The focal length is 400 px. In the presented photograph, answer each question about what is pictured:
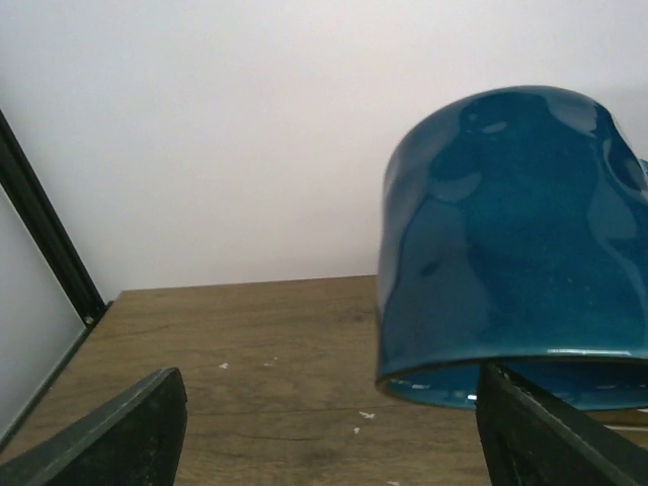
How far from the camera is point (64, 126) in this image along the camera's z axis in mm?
492

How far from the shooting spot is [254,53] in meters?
0.44

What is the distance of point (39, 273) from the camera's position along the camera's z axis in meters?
0.56

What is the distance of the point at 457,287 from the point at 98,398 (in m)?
0.50

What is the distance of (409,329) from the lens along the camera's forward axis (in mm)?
98

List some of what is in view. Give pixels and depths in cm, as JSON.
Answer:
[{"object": "mug", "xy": [511, 238], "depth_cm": 9.0}]

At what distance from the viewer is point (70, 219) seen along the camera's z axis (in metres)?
0.57

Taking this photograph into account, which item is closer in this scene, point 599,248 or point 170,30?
point 599,248

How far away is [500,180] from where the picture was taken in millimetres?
98

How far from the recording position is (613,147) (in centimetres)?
10.4

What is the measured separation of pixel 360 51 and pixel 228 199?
0.830ft

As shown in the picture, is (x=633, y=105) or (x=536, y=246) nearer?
(x=536, y=246)

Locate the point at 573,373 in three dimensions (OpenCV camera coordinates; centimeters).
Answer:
(8.2, 4.3, 13.2)

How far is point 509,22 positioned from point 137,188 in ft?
1.62

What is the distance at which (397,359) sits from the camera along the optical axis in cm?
9.8

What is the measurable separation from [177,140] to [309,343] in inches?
11.97

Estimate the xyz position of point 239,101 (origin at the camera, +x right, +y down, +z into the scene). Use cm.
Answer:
(-10.5, -17.2, 46.9)
